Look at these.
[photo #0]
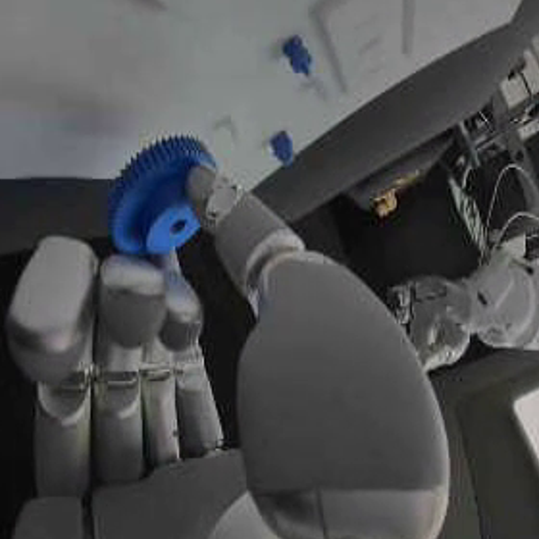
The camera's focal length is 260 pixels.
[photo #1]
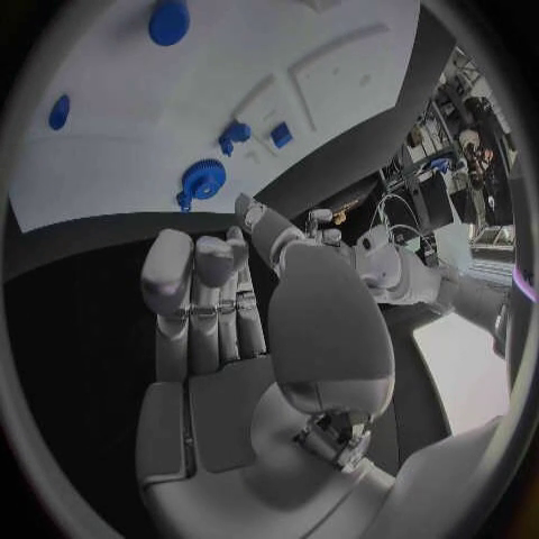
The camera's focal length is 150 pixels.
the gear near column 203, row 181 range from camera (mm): 168
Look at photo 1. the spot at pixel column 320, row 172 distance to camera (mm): 348
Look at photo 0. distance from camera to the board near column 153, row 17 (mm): 89
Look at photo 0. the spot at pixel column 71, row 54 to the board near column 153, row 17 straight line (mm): 38
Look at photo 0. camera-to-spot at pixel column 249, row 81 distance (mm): 163
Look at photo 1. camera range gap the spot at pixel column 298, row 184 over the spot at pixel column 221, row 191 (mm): 132
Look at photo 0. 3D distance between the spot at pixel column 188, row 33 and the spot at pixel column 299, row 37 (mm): 74
